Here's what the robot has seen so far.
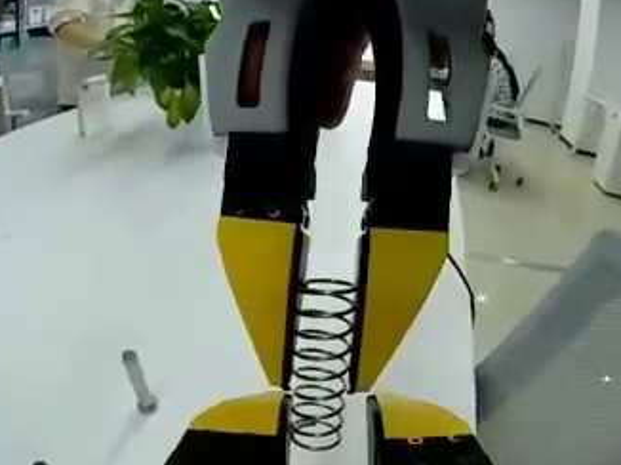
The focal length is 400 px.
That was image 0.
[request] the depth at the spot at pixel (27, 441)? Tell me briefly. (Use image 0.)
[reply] Depth: 22.0 centimetres.
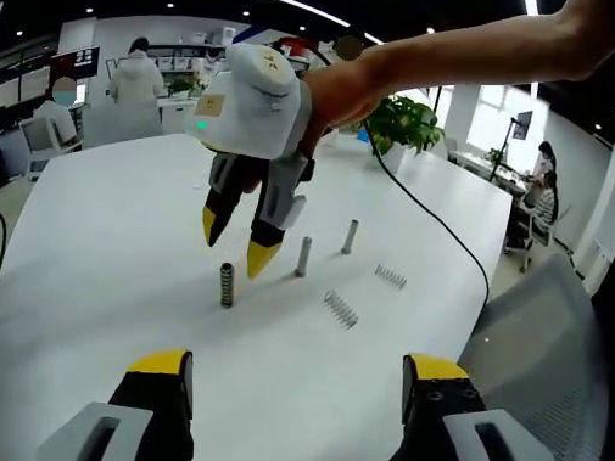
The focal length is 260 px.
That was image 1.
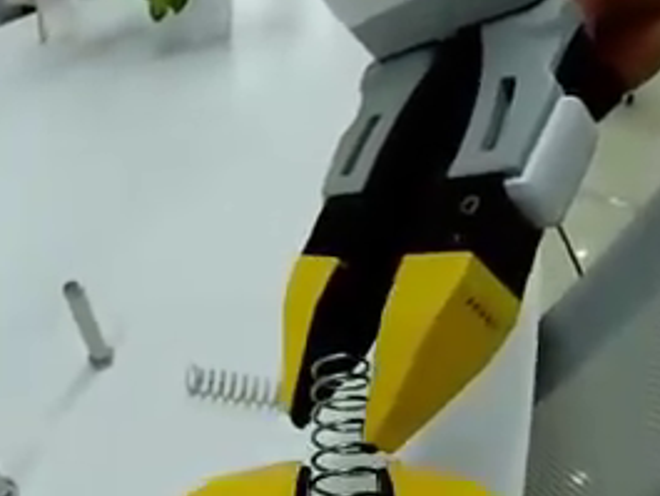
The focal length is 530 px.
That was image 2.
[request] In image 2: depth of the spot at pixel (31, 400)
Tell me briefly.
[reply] Close to 26.3 centimetres.
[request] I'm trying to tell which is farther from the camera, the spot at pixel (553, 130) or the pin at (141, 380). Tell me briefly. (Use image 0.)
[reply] The spot at pixel (553, 130) is the more distant one.
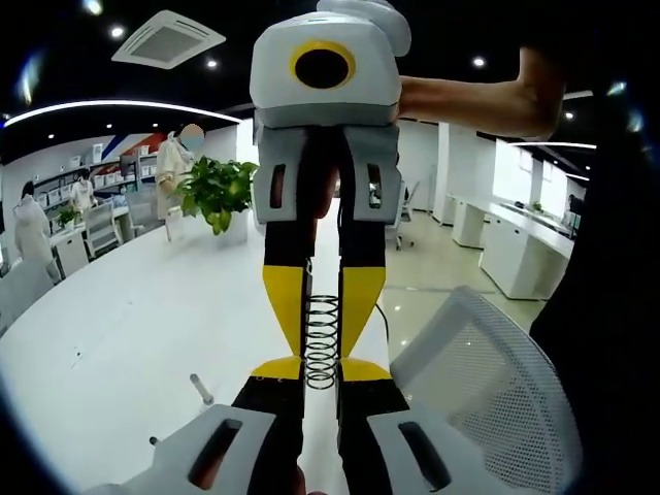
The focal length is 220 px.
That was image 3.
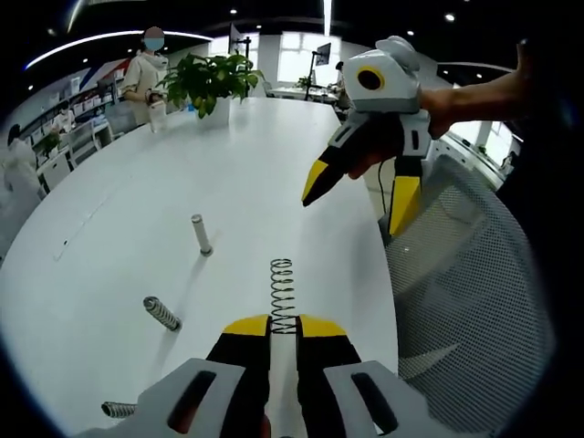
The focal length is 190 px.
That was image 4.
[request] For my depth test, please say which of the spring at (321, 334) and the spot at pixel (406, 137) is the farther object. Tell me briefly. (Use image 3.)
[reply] The farther one is the spot at pixel (406, 137).
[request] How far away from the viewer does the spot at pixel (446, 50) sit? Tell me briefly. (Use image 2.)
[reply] It's 16.2 centimetres away.
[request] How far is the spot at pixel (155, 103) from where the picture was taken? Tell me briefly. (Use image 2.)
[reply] 59.2 centimetres, roughly.
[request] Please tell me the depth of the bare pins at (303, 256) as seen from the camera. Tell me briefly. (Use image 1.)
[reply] I'd say 33.8 centimetres.
